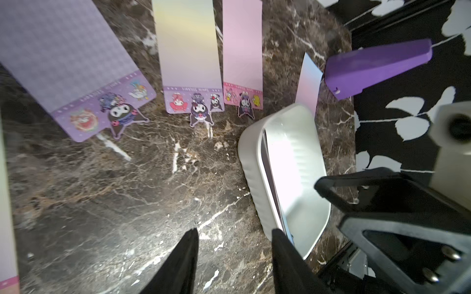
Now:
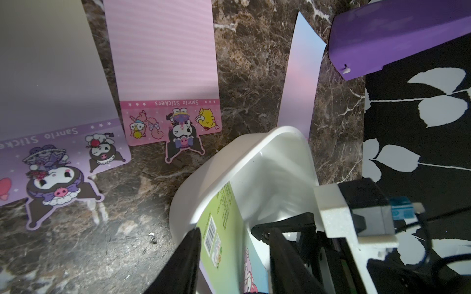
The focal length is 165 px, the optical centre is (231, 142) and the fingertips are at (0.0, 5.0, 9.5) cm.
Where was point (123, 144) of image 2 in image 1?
[222, 102]
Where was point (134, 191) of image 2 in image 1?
[223, 127]
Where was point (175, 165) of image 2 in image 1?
[240, 120]
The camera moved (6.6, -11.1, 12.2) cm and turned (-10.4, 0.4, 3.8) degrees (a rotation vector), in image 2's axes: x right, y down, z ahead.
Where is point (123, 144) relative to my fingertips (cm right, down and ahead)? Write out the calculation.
In image 1: (222, 102)
Lens distortion: small
Corrected for the turn = (222, 102) rotated by (10.4, -0.4, -3.8) degrees = (216, 69)
Parallax in x = 216 − 123 = 93 px
Pixels from centre = 216 − 231 = -15 px
Depth = (focal length × move right − pixels from centre × move ahead) ÷ parallax = (165 × 6.6 − (-15) × 12.2) ÷ 93 = (1089 − (-183)) ÷ 93 = 1272 ÷ 93 = 13.7 cm
Right of the camera = (x − centre x) × depth ÷ focal length = (123 − 231) × 13.7 ÷ 165 = -9.0 cm
Down from the camera = (y − centre y) × depth ÷ focal length = (144 − 142) × 13.7 ÷ 165 = 0.2 cm
Offset = (right, down, depth) − fingertips = (-9.0, 0.2, 13.7) − (0.0, 5.0, 9.5) = (-9.0, -4.8, 4.2) cm
Between the fingers? no
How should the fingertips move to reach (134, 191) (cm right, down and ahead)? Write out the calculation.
In image 1: (223, 127)
Lens distortion: small
Corrected for the turn = (223, 127) rotated by (10.4, -0.4, -3.8) degrees = (220, 97)
Parallax in y = 97 − 191 = -94 px
Pixels from centre = 97 − 142 = -45 px
Depth = (focal length × move down − pixels from centre × move ahead) ÷ parallax = (165 × (-11.1) − (-45) × 12.2) ÷ (-94) = (-1831.5 − (-549)) ÷ (-94) = -1282.5 ÷ (-94) = 13.6 cm
Right of the camera ≈ -8.0 cm
Down from the camera ≈ 3.8 cm
Offset = (right, down, depth) − fingertips = (-8.0, 3.8, 13.6) − (0.0, 5.0, 9.5) = (-8.0, -1.2, 4.1) cm
Between the fingers? no
